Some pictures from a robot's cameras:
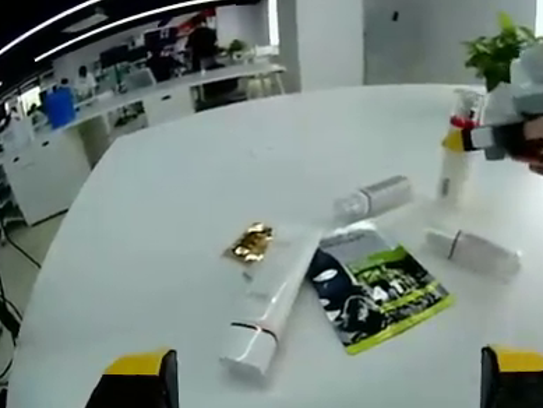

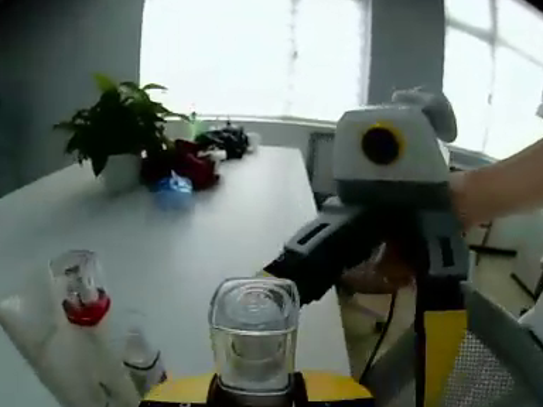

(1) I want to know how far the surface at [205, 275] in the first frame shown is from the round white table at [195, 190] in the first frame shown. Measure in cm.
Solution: 22.5
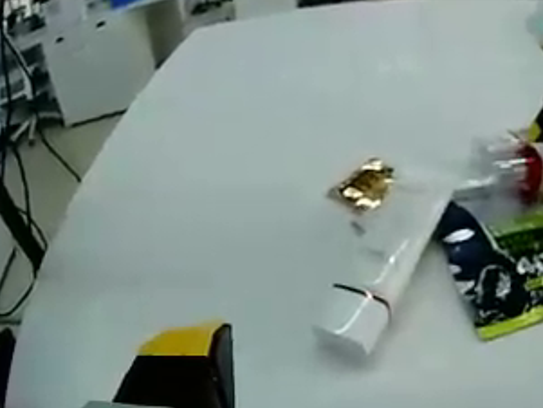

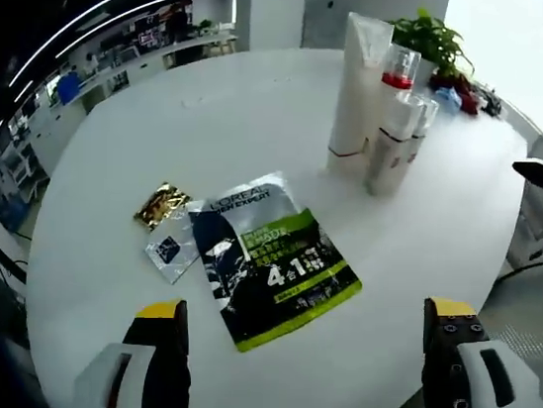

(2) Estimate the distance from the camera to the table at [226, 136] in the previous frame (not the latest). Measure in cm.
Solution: 49.6
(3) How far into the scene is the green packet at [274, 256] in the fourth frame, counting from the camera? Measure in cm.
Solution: 18.4
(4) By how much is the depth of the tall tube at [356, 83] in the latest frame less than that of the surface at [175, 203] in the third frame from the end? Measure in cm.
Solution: 61.8
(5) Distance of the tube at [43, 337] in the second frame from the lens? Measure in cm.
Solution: 13.5
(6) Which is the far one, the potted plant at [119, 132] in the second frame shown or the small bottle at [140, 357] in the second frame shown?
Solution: potted plant
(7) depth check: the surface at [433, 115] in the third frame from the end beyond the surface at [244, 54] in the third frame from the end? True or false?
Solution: false
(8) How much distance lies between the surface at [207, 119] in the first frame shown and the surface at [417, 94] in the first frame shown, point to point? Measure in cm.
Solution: 83.0
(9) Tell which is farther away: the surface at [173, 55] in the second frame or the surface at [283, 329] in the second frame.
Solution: surface at [173, 55] in the second frame
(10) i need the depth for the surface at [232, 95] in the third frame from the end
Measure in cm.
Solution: 216.1
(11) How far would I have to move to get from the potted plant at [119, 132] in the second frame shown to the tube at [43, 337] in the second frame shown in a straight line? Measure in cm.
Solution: 77.3
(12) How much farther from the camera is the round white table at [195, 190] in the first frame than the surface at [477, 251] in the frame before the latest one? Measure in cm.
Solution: 26.0
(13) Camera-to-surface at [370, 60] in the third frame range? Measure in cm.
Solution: 60.9
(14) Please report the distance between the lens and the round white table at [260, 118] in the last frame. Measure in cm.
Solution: 34.8
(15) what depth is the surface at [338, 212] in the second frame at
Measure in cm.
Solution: 20.3
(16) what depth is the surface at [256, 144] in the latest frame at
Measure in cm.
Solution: 29.5
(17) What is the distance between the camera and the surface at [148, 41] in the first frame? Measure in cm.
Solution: 409.7
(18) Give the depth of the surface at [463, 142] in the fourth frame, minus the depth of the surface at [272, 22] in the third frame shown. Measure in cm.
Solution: -62.3
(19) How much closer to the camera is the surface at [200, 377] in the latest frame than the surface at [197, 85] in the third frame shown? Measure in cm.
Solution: 55.1
